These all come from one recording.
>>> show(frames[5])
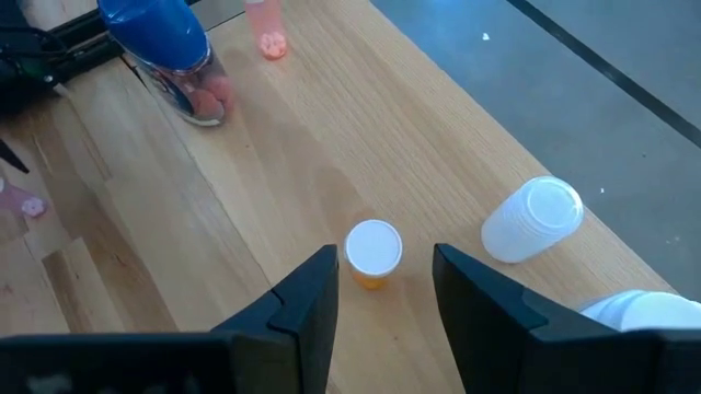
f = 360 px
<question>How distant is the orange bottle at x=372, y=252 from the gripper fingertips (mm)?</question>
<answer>55</answer>
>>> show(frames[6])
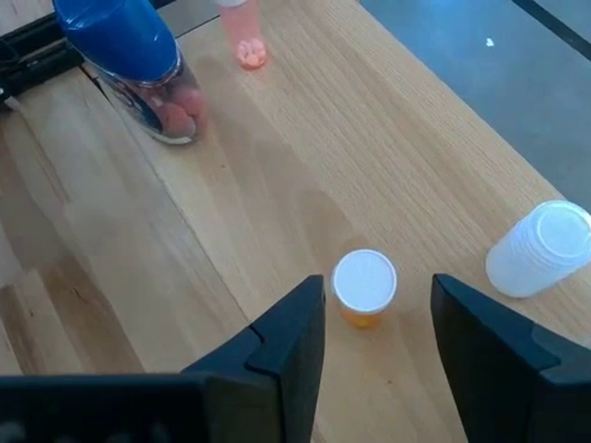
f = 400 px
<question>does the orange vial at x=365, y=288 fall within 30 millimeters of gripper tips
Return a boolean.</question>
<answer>false</answer>
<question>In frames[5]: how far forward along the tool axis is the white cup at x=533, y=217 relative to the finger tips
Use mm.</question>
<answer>62</answer>
